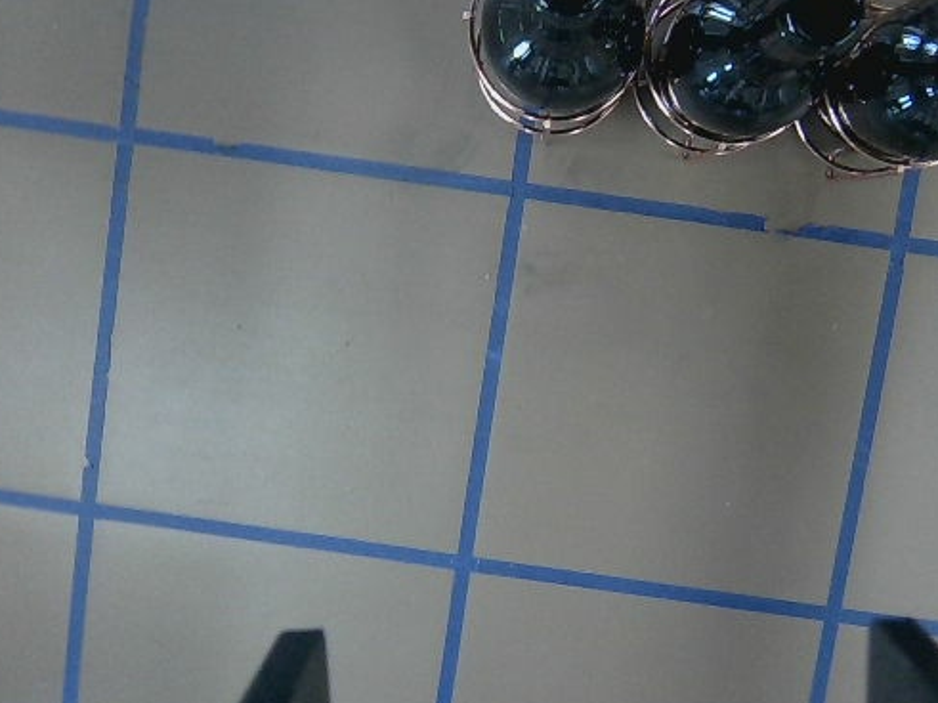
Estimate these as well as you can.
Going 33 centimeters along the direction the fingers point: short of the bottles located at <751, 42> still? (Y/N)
N

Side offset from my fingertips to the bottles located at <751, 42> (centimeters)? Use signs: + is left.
-7.6

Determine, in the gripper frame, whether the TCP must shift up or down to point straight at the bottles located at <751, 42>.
up

